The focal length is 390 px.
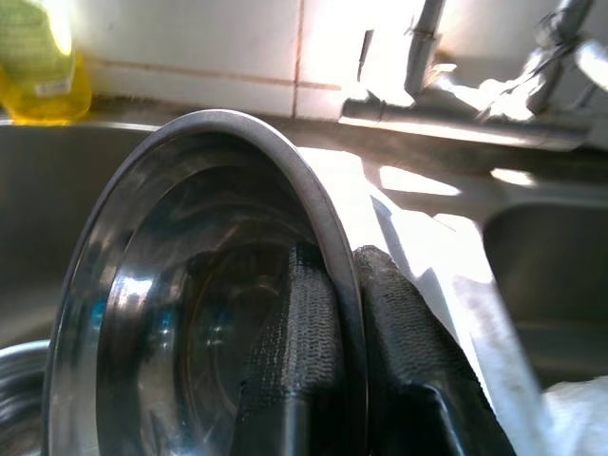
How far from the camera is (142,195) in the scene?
0.509ft

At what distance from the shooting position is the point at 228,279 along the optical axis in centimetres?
16.0

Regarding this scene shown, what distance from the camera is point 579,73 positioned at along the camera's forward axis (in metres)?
0.223

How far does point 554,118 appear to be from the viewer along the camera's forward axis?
0.800 feet

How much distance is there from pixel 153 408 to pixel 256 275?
0.074 meters

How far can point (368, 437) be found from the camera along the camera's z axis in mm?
67

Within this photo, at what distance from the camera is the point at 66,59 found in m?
0.311

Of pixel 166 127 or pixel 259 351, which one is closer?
pixel 259 351

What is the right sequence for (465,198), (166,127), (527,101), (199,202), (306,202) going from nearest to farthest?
(306,202), (166,127), (199,202), (527,101), (465,198)

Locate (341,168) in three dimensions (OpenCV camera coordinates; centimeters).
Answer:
(3.1, -4.4, 31.4)

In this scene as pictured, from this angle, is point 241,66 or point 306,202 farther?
point 241,66

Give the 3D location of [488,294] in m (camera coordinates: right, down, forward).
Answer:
(0.102, 0.039, 0.213)

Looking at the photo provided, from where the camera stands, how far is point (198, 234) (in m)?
0.161

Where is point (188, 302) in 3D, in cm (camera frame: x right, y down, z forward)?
(-5.0, 3.4, 16.8)

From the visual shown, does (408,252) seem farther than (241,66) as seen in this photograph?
No

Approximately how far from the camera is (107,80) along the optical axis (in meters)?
0.371

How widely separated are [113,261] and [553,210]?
30.7 cm

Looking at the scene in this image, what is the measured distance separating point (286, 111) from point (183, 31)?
0.113 meters

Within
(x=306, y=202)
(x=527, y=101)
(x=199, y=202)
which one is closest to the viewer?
(x=306, y=202)

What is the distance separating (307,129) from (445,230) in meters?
0.167

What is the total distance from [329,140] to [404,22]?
133 millimetres

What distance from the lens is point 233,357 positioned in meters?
0.154

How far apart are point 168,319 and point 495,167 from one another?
29.1cm
